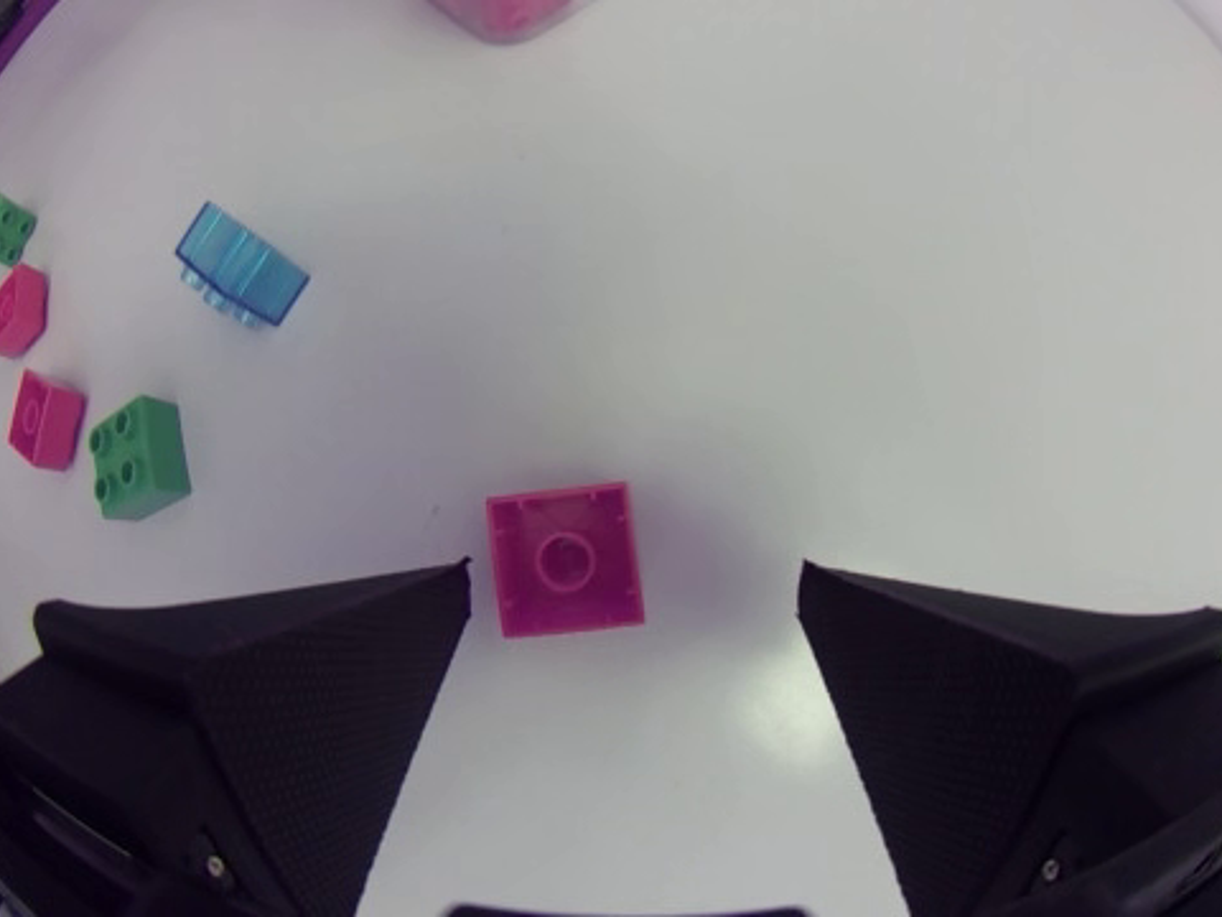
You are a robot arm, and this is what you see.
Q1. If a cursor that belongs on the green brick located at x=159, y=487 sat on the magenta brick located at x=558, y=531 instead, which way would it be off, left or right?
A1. right

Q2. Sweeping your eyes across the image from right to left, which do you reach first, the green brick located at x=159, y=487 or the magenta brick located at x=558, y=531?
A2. the magenta brick

